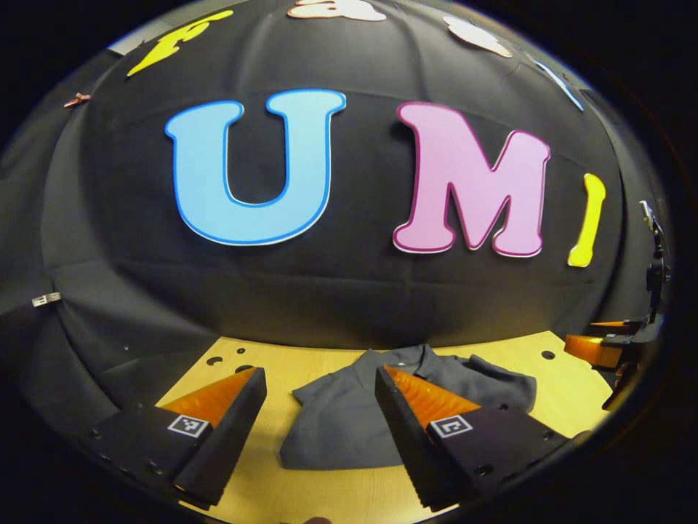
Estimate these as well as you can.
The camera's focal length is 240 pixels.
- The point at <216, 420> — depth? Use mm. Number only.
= 65
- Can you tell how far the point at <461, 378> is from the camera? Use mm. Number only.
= 413
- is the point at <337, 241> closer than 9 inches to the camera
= no
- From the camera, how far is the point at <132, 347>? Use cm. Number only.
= 39
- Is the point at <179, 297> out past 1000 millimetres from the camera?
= no
